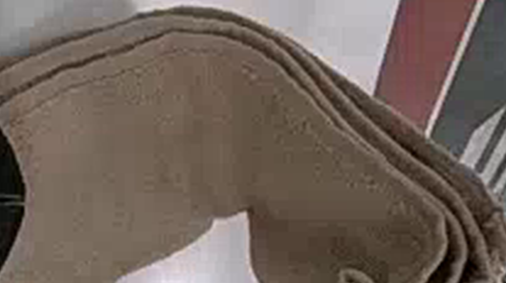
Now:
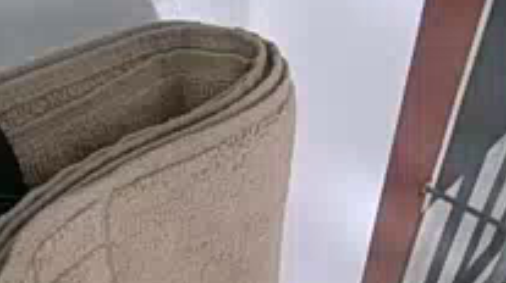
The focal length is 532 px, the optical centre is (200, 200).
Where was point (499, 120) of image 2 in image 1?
[487, 103]
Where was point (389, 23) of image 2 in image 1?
[360, 15]
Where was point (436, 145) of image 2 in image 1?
[422, 122]
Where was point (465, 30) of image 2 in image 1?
[461, 10]
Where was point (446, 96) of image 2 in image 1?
[436, 74]
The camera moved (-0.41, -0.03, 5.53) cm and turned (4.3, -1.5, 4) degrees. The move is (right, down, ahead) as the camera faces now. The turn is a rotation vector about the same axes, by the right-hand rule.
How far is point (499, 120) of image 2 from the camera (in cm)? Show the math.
Same point in image 1: (487, 103)
Lens distortion: small
With the camera's turn undone = (487, 103) rotated by (-4.3, 1.5, -4) degrees = (495, 122)
Shift in x = 495 - 499 = -4 px, too small to triangulate
Depth by eye ≈ 399.8 cm
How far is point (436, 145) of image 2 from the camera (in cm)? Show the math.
Same point in image 1: (422, 122)
Lens distortion: small
With the camera's turn undone = (422, 122) rotated by (-4.3, 1.5, -4) degrees = (432, 146)
Shift in x = 432 - 436 = -4 px, too small to triangulate
Depth by eye ≈ 319.1 cm
